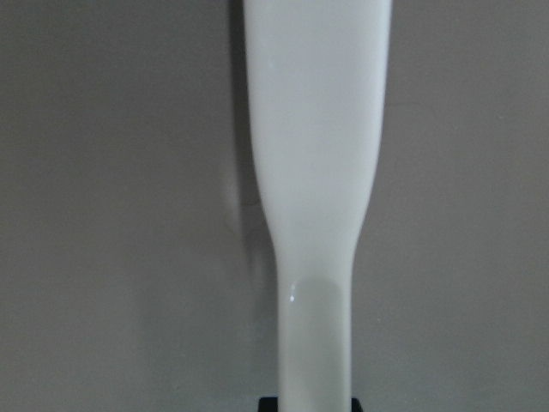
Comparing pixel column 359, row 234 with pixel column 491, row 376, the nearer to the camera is pixel column 359, row 234.
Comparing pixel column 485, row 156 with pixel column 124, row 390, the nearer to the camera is pixel column 485, row 156.
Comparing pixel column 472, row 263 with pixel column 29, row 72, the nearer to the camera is pixel column 29, row 72.
